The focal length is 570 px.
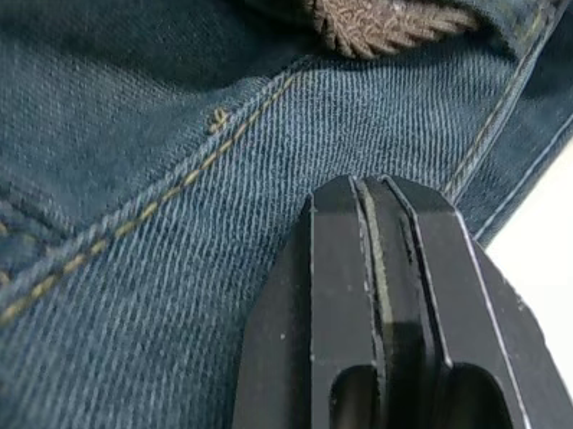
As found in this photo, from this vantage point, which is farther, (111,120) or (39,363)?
(111,120)

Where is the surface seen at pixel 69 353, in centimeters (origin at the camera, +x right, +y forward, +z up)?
(-2.7, 7.3, -1.7)

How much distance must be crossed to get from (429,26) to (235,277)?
0.073 metres

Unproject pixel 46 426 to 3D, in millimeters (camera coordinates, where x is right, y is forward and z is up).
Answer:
(-28, 68, -24)

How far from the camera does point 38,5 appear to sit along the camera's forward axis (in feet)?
0.326

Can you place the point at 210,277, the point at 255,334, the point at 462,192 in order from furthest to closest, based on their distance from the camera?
the point at 462,192 → the point at 210,277 → the point at 255,334

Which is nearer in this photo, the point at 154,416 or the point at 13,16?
the point at 154,416

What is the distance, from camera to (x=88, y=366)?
0.240 ft

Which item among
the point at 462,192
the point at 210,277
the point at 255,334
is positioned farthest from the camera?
the point at 462,192

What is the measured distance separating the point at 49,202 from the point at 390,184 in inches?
1.99

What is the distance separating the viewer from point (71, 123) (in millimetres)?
97

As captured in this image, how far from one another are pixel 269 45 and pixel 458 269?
7.0cm

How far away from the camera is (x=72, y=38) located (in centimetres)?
10.1

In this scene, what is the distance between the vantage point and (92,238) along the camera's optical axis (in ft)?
0.274

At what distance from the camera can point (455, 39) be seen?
12.6cm

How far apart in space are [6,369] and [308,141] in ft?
0.199

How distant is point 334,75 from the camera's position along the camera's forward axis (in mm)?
115

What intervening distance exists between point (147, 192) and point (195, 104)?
2.4 centimetres

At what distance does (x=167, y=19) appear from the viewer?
0.108 meters

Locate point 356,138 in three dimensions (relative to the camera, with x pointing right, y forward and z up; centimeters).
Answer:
(1.3, 10.9, 1.5)

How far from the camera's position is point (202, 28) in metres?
0.111

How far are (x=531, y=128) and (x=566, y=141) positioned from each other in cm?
1.3

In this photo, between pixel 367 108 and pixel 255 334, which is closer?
pixel 255 334
